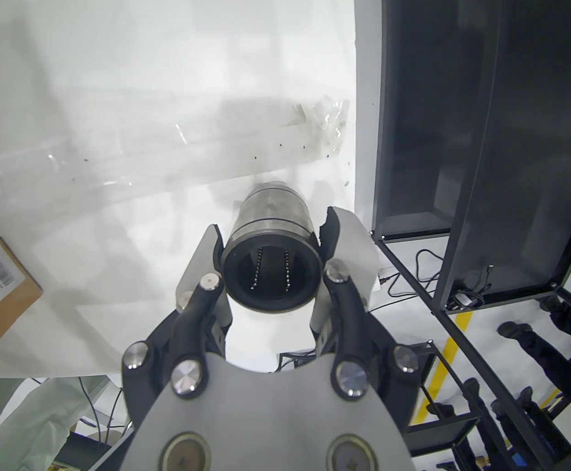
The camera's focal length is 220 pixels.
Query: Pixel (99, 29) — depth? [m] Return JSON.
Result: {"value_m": 0.105}
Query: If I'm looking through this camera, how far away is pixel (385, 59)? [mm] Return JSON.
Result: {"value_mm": 603}
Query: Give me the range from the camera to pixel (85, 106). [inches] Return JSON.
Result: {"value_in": 4.9}
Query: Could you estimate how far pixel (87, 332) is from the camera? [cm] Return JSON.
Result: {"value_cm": 23.3}
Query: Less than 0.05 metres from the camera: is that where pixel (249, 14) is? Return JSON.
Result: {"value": false}
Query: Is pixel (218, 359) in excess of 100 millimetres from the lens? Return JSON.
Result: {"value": false}
